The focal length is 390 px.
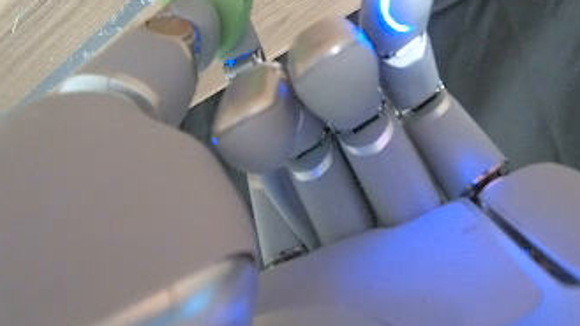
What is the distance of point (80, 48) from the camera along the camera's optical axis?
38.3cm

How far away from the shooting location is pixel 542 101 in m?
0.407

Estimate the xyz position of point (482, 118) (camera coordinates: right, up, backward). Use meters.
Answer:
(0.234, 0.049, -0.448)

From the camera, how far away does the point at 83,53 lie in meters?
0.391

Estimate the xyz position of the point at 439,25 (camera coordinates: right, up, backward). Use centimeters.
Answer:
(18.7, 15.7, -45.8)

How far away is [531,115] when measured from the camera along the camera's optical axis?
0.416m

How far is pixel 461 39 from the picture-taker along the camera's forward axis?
44.7cm

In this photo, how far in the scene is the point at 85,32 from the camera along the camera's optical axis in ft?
1.182

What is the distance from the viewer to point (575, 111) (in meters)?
0.390

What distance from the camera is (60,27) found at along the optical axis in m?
0.342

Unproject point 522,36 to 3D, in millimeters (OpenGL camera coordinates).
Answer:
(264, 132, -407)

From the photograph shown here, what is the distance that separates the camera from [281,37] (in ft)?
1.671
